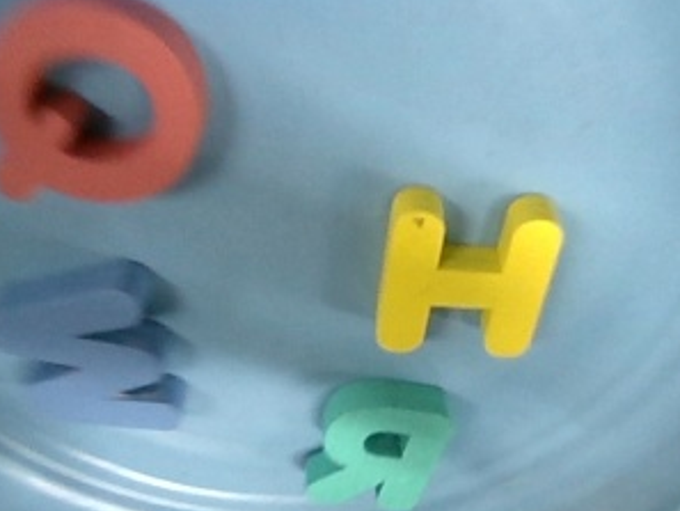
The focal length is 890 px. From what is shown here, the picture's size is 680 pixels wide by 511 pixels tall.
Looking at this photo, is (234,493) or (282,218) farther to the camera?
(234,493)

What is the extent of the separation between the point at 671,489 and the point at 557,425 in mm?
26

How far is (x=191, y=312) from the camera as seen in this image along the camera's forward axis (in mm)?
163

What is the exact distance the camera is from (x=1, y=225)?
0.498 feet

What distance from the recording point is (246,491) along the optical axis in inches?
7.51

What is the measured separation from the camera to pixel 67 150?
0.14 metres

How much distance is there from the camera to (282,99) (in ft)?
0.45

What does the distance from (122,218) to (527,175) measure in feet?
0.22

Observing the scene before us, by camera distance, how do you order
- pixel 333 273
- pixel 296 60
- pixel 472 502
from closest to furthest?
pixel 296 60 → pixel 333 273 → pixel 472 502

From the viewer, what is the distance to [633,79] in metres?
0.13

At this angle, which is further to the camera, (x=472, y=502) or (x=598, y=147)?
(x=472, y=502)

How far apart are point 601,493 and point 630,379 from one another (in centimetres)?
2.8

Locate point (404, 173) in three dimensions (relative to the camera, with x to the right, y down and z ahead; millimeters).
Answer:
(11, -13, 145)

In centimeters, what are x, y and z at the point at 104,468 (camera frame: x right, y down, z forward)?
(-5.0, 4.5, 18.7)

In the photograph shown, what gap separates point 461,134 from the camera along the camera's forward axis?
0.14 meters

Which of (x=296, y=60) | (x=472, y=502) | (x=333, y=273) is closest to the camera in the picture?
(x=296, y=60)

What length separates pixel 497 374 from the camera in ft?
0.56

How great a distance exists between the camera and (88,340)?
0.16 metres

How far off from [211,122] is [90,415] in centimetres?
7.0

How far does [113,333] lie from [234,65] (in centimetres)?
5.7

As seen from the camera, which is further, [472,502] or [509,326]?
[472,502]

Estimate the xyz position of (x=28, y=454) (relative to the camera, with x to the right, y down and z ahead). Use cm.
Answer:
(-6.5, 4.1, 18.3)

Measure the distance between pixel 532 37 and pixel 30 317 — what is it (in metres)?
0.10
